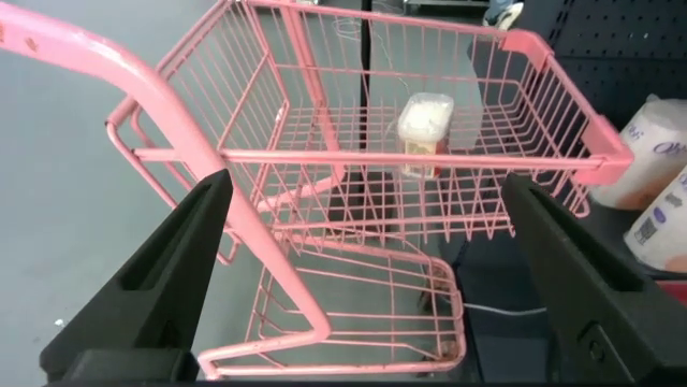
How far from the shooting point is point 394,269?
956 millimetres

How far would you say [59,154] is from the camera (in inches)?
54.05

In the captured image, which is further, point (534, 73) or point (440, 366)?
point (440, 366)

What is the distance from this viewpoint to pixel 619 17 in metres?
0.512

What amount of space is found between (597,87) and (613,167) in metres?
0.352

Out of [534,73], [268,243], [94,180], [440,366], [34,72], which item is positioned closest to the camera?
[268,243]

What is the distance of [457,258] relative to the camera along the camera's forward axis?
0.881m

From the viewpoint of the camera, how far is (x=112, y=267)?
1.072 meters

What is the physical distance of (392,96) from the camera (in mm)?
1670

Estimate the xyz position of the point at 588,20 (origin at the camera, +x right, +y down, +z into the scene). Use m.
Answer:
(0.358, -0.261, 0.516)

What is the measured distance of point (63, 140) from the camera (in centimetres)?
142.5

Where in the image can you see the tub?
(425, 131)

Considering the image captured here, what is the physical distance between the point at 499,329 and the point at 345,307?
1.222 ft

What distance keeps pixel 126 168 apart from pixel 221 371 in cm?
96.2

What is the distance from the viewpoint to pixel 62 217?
3.869ft

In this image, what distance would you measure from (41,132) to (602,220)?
1.898m

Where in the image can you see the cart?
(321, 156)

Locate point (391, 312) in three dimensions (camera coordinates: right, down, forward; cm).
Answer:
(12.1, 28.6, 90.6)
